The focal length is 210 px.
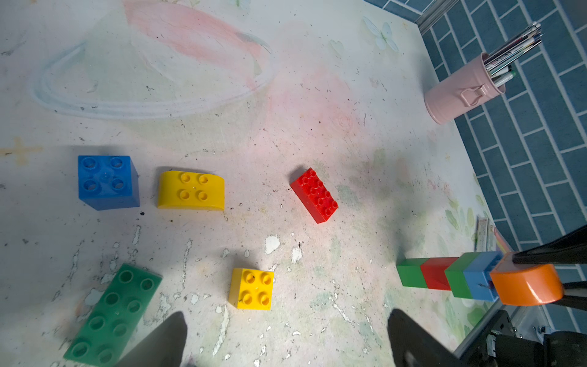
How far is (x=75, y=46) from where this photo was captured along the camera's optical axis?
0.206 metres

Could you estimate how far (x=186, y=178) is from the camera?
202 mm

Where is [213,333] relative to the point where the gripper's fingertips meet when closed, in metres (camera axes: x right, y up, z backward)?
(-0.070, -0.072, -0.102)

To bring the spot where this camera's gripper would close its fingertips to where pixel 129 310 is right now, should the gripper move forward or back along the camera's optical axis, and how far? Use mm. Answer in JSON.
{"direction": "forward", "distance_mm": 65}

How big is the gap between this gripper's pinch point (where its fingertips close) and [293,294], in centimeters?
15.8

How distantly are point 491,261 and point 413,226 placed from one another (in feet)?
0.441

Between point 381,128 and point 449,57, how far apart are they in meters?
0.464

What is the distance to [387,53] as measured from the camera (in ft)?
1.620

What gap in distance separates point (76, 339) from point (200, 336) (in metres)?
0.087

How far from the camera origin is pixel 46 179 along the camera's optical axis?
171 millimetres

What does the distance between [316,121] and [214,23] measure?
0.192m

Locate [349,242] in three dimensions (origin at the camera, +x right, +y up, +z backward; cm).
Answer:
(9.0, -6.3, -29.8)

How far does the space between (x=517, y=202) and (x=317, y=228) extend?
0.638 metres

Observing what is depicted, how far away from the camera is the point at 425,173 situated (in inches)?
17.28

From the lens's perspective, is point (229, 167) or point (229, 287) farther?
point (229, 167)

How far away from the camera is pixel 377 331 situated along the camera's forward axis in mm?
284

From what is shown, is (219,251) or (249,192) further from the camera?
(249,192)

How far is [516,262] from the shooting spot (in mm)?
228

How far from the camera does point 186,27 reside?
0.266 metres

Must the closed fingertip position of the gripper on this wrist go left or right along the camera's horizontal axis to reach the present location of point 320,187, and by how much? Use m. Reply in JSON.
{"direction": "right", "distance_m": 0.044}

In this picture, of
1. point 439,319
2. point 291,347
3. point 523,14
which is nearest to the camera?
point 291,347

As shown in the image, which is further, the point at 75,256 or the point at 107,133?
the point at 107,133

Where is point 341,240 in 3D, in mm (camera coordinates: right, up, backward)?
(78, -59, -293)

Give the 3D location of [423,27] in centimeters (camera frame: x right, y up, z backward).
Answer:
(44.0, 50.7, -66.2)

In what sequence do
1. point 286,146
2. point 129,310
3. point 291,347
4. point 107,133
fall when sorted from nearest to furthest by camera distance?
point 129,310
point 107,133
point 291,347
point 286,146

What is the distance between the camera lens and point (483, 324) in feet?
1.306

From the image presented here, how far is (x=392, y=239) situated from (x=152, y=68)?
0.400 m
